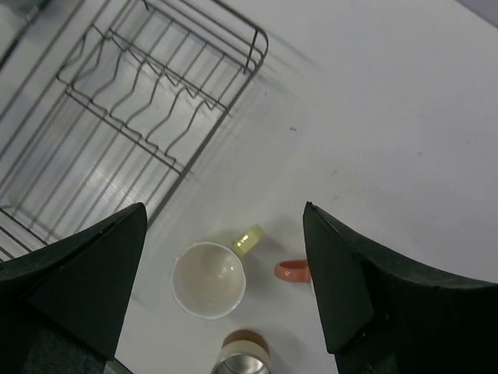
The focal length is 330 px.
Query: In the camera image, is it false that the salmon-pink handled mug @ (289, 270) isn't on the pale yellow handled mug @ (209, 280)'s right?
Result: yes
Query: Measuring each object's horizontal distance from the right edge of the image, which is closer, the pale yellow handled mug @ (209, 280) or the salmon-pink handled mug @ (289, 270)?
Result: the salmon-pink handled mug
